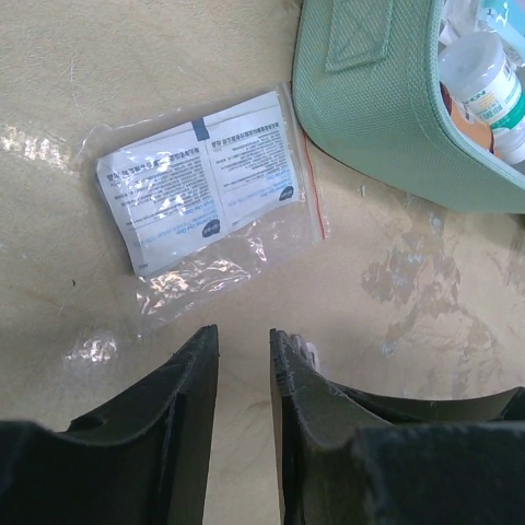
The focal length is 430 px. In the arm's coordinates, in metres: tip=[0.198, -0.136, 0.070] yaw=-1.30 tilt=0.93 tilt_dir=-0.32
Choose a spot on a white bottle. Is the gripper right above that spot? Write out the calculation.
White bottle: pixel (476, 76)
Spot straight below the gripper: (168, 306)
Offset right in the picture ~ 0.178 m
Offset up in the picture ~ 0.127 m
Picture right, in the arm's axes = (cos(yaw), sin(yaw)) = (cos(-1.30), sin(-1.30)) = (0.267, -0.964)
Picture up, in the arm's axes = (-sin(yaw), cos(yaw)) = (0.964, 0.267)
Move = offset right * picture right + offset up * picture up = 0.178 * (0.267, -0.964) + 0.127 * (0.964, 0.267) = (0.170, -0.138) m
Goal = tip + move = (0.198, -0.136) + (0.170, -0.138) = (0.368, -0.274) m
Distance to move = sqrt(0.170**2 + (-0.138)**2) = 0.219 m
Lined up (within 0.02 m)? 0.219 >= 0.02, so no
